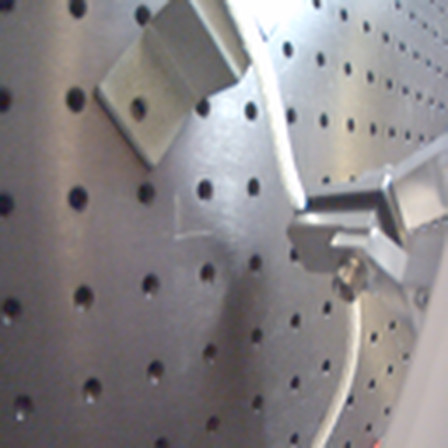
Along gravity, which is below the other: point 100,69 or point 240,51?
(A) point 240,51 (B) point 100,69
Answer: B
